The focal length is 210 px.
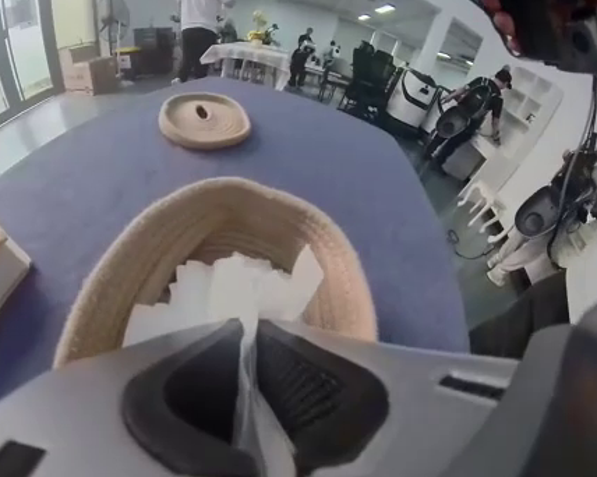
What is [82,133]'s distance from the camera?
0.204 meters

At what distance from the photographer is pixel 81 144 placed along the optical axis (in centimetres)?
19.2

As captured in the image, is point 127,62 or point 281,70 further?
point 127,62

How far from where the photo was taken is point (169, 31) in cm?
223.9

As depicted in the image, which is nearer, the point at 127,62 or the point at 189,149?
the point at 189,149

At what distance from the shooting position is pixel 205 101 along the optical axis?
0.332 m

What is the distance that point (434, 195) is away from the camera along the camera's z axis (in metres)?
2.231

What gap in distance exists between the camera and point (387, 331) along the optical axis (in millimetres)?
194

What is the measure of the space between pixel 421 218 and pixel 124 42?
4.385 metres

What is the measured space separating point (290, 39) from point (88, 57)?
3618 millimetres

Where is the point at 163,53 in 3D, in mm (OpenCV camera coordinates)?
(-2216, -3334, 2400)

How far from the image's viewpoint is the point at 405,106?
2811 millimetres

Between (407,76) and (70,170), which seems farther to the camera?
(407,76)

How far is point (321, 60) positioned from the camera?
3.229 m

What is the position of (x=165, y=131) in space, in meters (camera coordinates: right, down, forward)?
(-0.190, -0.158, 0.243)

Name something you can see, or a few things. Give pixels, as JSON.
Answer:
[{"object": "tissue", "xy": [221, 281]}]

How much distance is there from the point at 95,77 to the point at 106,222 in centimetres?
340.0

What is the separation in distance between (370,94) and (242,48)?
82.51 inches
